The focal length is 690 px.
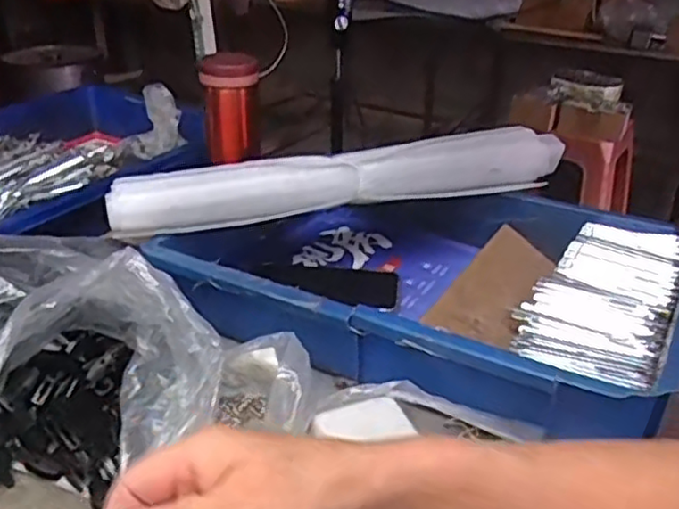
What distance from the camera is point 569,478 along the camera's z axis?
0.297 metres

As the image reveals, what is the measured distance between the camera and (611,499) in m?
0.292

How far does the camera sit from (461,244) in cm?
71.7

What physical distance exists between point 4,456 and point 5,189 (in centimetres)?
28.6

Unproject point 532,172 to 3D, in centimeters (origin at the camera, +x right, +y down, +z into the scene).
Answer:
(18.6, -7.9, 65.3)

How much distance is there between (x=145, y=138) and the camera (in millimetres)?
772

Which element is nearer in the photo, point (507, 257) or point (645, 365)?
point (645, 365)

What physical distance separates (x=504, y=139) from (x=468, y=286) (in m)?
0.168

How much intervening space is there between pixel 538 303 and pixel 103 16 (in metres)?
2.549

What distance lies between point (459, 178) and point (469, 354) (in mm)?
241

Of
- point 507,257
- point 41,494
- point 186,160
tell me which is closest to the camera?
point 41,494

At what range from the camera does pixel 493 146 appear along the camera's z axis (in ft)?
2.121

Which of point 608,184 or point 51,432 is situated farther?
point 608,184

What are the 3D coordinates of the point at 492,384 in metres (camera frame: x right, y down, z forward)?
(0.101, 0.086, 0.448)

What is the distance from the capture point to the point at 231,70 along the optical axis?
681mm

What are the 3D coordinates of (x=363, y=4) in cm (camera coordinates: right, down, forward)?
(6.9, -70.7, 193.7)

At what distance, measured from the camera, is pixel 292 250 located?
71.4 cm

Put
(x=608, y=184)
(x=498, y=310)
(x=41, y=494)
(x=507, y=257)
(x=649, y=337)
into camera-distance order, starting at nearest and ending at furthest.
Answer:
(x=41, y=494) < (x=649, y=337) < (x=498, y=310) < (x=507, y=257) < (x=608, y=184)

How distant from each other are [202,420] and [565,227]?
0.389 meters

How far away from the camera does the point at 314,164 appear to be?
0.620 m

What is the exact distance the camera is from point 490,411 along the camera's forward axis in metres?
0.459

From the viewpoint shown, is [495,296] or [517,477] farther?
[495,296]

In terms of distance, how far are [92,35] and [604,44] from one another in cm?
190.0
